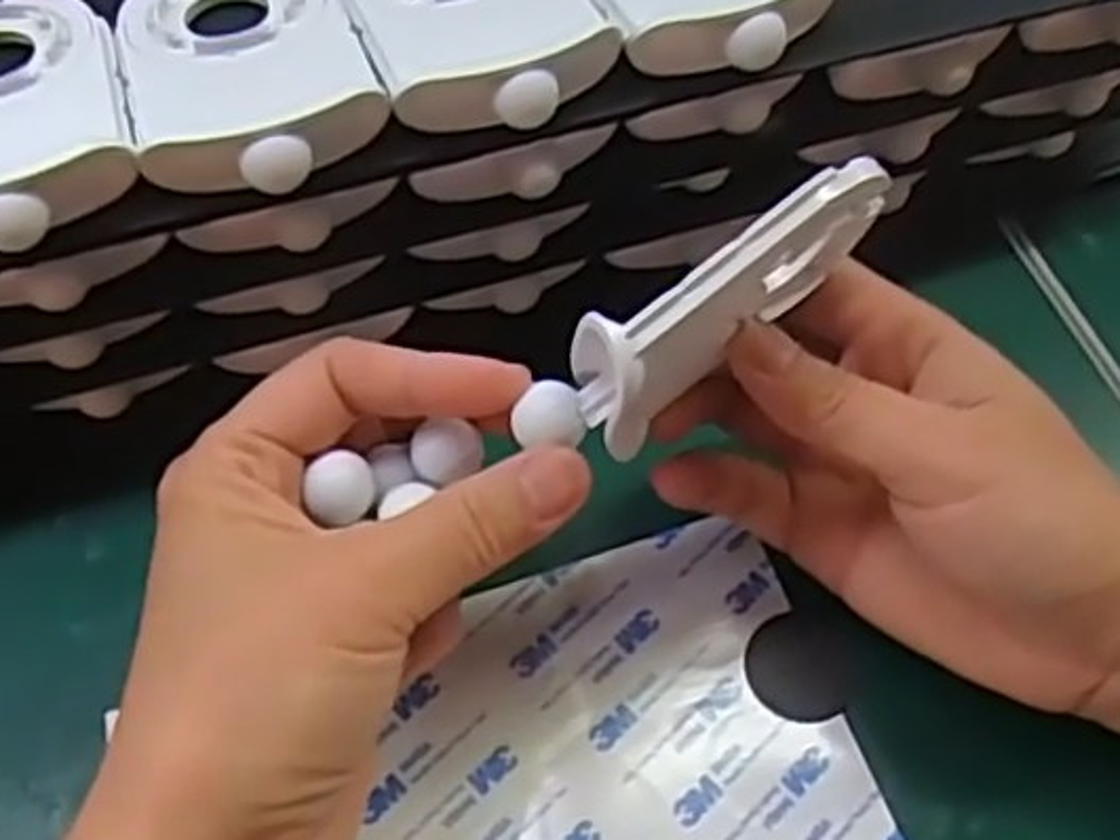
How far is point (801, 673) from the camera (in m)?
0.327
